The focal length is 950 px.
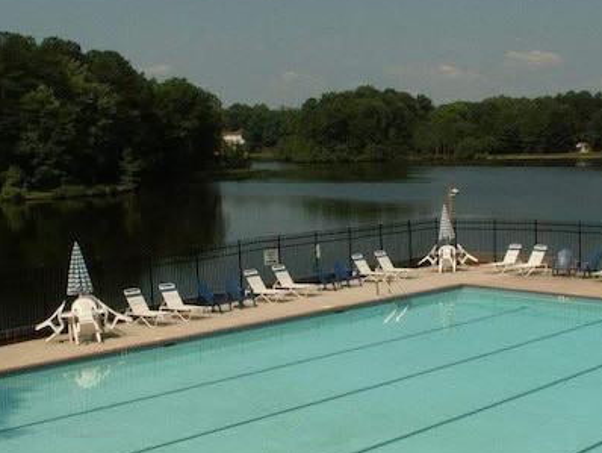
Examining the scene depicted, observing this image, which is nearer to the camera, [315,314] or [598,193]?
[315,314]

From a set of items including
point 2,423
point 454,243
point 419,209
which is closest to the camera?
point 2,423

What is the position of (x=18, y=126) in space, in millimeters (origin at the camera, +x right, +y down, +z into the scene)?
(-22671, -7995, 78627)

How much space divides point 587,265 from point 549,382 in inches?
362

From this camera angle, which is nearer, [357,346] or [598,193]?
[357,346]

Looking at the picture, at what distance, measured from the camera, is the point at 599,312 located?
1921 centimetres

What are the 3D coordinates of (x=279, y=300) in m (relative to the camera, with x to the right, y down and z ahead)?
(-0.48, 1.65, 21.11)

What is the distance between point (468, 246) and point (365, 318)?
62.9ft

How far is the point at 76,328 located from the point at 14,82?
67.5m

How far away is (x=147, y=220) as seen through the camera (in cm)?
5802

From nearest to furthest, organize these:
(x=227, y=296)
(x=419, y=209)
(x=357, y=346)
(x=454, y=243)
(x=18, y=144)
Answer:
(x=357, y=346) → (x=227, y=296) → (x=454, y=243) → (x=419, y=209) → (x=18, y=144)

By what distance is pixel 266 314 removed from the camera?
19346mm

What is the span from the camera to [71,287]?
17.8 m

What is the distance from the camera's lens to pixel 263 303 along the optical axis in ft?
68.0

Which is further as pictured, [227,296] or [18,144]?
[18,144]

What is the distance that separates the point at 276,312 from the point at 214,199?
52.4 m

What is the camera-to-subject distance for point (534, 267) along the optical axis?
23.5 meters

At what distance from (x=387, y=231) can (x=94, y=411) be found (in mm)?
29720

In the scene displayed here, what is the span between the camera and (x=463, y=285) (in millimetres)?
22362

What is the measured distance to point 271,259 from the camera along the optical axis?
2172 centimetres

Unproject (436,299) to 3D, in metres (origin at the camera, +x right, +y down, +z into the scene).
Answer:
(3.12, 1.68, 21.78)

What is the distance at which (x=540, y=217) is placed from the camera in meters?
47.7

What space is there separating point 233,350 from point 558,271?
9646 mm
